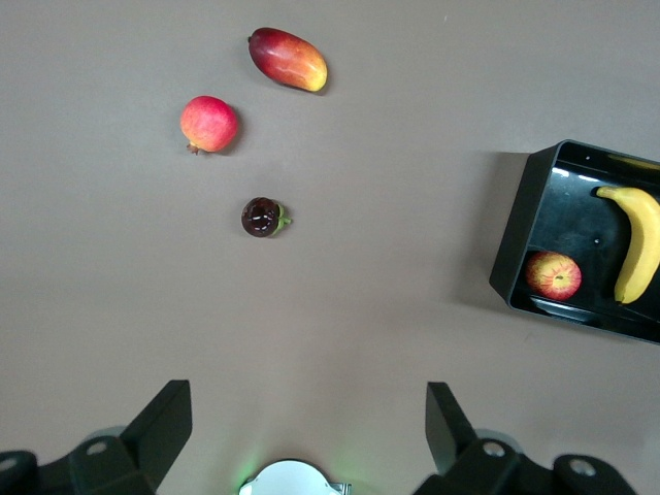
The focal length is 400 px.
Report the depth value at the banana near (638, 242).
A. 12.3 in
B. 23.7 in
B
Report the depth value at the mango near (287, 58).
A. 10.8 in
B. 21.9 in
B
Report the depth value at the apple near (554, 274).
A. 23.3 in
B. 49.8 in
A
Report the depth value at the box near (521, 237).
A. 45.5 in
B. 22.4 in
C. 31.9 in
B
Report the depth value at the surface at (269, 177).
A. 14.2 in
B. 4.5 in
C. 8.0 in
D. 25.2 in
D
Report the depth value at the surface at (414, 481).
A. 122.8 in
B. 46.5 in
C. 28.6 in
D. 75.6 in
C
